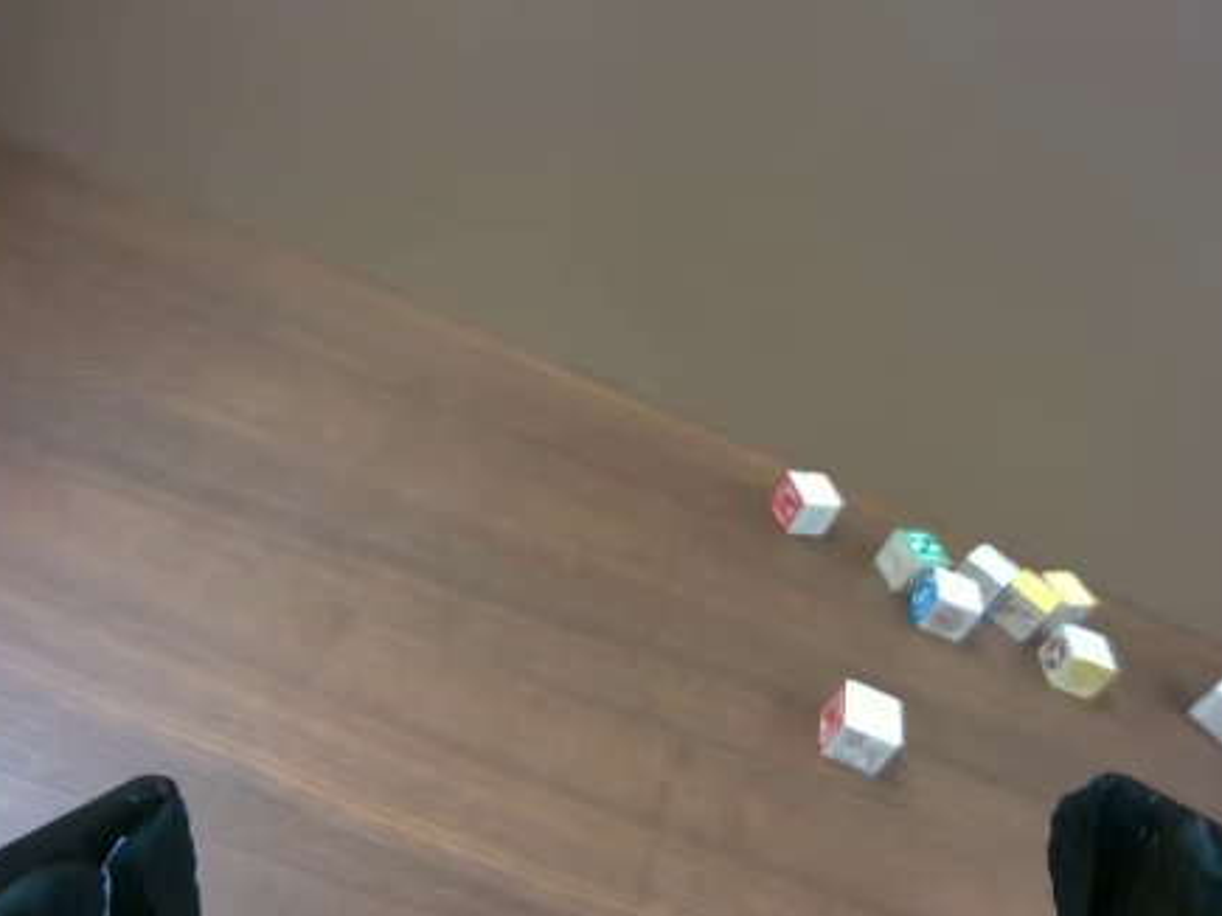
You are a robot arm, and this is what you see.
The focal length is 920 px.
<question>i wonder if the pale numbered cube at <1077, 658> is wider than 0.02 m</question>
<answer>yes</answer>
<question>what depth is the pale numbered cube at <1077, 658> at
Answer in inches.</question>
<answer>Estimated at 22.7 in.</answer>
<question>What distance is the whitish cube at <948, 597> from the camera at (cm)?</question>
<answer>It's roughly 57.1 cm from the lens.</answer>
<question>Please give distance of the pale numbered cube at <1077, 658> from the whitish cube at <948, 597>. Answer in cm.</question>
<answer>The distance is about 9.3 cm.</answer>
